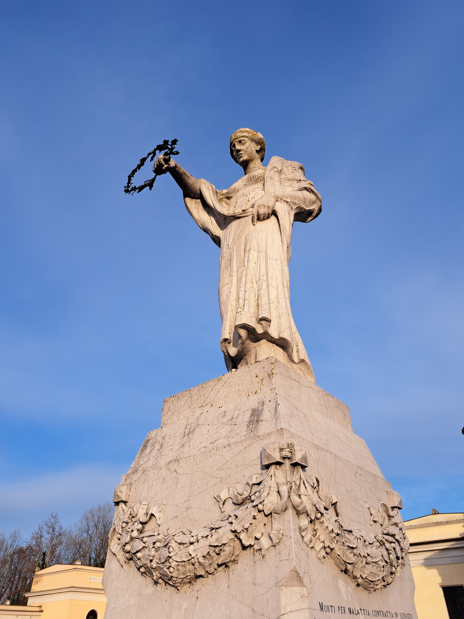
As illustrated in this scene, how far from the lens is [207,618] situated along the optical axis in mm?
3693

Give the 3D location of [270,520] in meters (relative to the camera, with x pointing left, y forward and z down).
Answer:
(-0.30, 3.64, 1.60)

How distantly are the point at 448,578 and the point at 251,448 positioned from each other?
19.8m

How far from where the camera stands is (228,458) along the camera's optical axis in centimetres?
429

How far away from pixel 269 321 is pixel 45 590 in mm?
25874

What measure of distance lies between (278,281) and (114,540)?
10.8 ft

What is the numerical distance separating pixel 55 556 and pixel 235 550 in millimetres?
46964

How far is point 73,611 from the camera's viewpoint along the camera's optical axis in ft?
75.2

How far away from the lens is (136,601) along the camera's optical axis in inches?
168

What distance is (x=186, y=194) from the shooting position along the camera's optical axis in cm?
724

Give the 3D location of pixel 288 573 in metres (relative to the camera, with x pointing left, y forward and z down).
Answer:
(-0.40, 3.37, 1.86)

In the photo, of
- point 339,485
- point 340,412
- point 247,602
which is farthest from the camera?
point 340,412

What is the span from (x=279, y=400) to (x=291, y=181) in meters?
3.56

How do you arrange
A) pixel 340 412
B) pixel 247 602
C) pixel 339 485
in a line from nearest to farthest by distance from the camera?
pixel 247 602, pixel 339 485, pixel 340 412

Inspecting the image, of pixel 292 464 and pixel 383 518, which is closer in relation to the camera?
pixel 292 464

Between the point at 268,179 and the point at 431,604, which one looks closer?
the point at 268,179

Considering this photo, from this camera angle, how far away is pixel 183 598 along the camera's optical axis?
392 centimetres

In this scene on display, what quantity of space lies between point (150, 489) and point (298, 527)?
5.86 feet

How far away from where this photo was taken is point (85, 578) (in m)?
23.8

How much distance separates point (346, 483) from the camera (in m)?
4.64

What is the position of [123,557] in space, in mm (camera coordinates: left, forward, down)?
(1037, 4566, 2363)

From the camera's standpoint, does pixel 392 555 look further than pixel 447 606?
No

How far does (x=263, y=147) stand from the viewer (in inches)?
305
